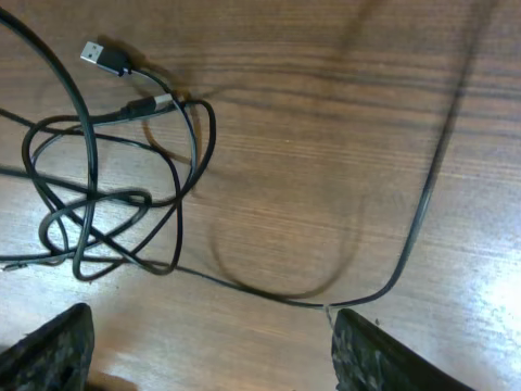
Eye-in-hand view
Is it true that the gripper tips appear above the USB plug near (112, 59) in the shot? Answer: no
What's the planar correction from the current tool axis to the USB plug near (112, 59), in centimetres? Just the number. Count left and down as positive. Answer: 6.9, -5.6
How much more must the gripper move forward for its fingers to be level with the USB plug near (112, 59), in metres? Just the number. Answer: 0.174
